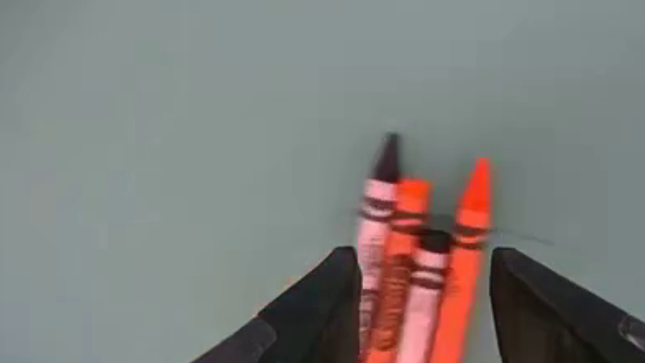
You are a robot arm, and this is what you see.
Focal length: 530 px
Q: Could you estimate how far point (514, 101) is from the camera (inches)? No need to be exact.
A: About 6 inches from the camera.
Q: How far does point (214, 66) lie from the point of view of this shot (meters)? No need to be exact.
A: It's 0.17 meters away.
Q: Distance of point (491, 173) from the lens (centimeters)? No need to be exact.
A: The depth is 15 centimeters.
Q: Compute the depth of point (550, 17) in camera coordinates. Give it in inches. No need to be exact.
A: I'd estimate 5 inches.
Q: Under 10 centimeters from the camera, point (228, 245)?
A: no
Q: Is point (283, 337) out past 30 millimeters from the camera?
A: yes
